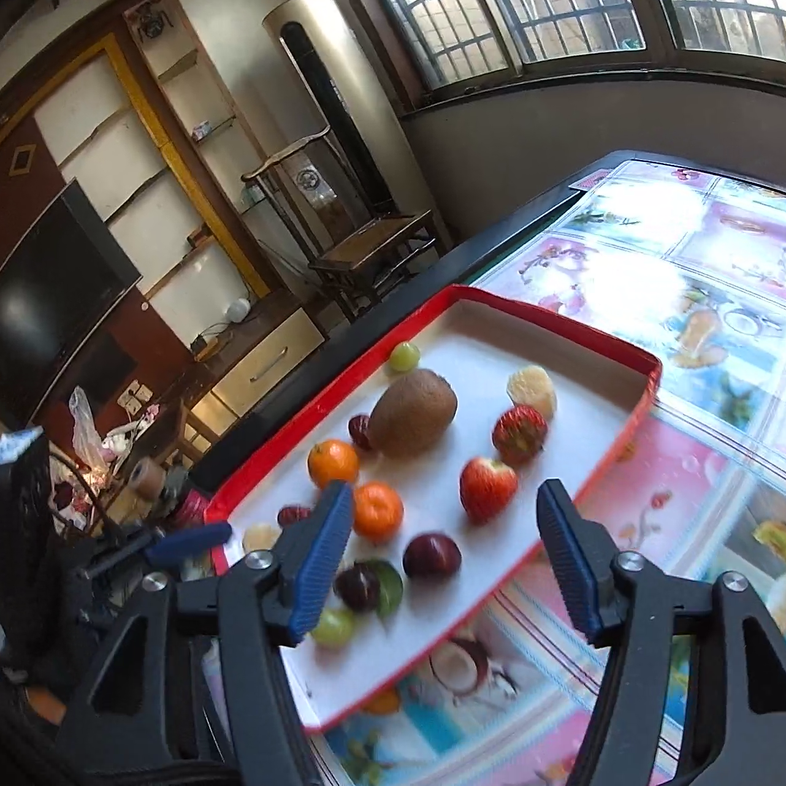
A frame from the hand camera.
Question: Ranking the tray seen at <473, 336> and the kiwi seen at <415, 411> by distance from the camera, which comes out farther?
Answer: Of the tray seen at <473, 336> and the kiwi seen at <415, 411>, the one sitting further away is the tray.

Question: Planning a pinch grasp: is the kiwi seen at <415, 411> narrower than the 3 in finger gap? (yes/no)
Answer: Yes

